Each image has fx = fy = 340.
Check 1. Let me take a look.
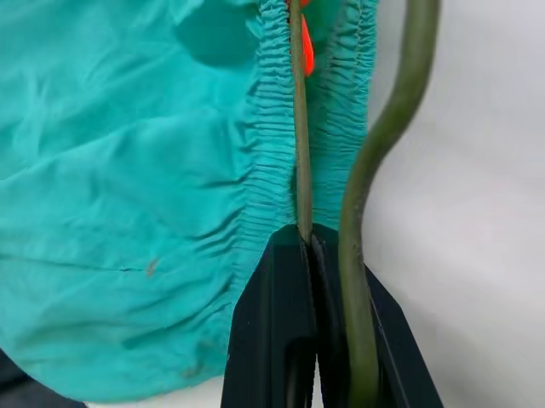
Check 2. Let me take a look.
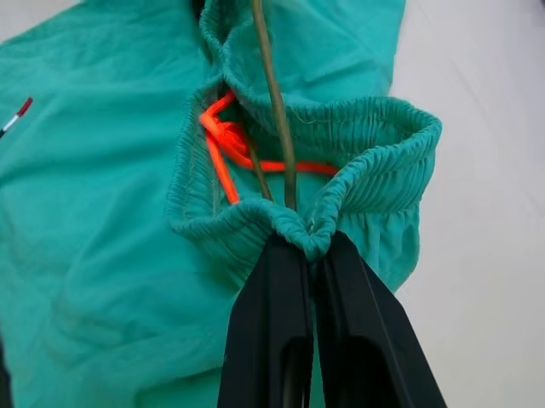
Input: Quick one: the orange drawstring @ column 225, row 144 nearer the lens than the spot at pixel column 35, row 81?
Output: yes
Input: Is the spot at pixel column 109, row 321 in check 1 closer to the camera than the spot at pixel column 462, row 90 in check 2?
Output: yes
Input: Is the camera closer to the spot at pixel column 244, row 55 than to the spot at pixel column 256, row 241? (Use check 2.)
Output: no
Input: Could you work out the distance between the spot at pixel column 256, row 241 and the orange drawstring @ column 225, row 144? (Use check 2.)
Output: 7.2 centimeters
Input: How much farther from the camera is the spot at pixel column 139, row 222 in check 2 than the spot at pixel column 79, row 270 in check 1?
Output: 2.6 centimeters
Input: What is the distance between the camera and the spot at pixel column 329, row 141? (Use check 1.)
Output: 10.6 centimeters
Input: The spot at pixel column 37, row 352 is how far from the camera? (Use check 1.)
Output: 14.4 centimeters
